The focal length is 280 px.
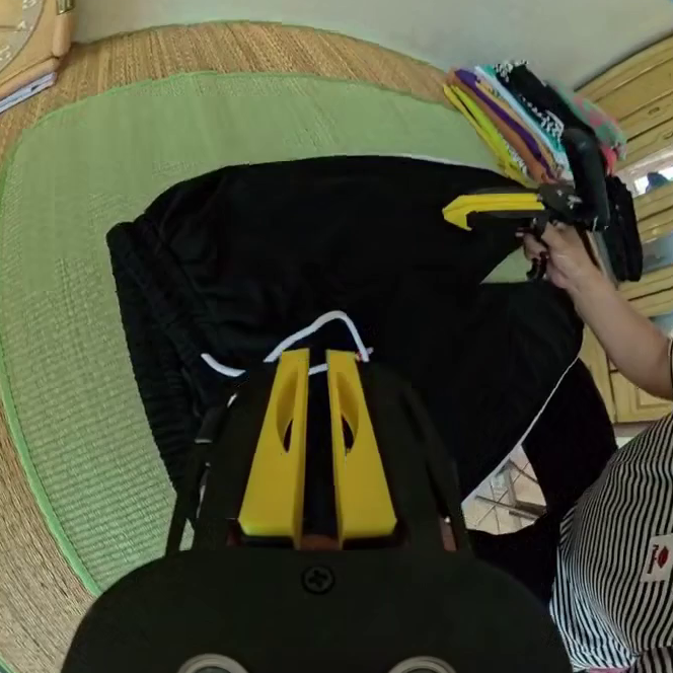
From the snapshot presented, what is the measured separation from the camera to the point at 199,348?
255 millimetres

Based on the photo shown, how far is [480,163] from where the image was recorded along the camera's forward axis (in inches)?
25.83

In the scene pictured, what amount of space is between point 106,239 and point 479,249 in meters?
0.594

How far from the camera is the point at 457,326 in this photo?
0.427 metres

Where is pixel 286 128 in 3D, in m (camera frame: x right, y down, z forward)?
(-0.074, -0.335, 0.387)

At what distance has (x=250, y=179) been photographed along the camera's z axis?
0.313m

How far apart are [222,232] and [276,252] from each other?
0.065 meters

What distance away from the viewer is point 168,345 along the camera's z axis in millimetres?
248

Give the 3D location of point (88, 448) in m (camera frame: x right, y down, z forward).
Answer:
(-0.242, 0.104, 0.197)

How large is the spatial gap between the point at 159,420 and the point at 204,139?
14.62 inches

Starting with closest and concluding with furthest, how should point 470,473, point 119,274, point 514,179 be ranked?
point 119,274 → point 470,473 → point 514,179

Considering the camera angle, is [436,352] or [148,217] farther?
[436,352]

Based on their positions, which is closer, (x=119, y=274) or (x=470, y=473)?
(x=119, y=274)

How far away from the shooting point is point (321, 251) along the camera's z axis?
342 millimetres

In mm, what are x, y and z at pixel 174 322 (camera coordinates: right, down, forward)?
(-156, -16, 249)

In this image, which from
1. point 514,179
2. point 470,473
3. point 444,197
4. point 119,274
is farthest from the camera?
point 514,179

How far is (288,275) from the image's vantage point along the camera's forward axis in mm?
310

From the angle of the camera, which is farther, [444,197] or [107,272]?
[444,197]

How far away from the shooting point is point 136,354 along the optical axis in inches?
9.32

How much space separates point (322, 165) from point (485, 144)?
0.696 m

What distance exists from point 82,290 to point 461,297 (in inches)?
20.68

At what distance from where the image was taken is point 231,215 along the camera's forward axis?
0.972ft

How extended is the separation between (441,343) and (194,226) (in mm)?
354
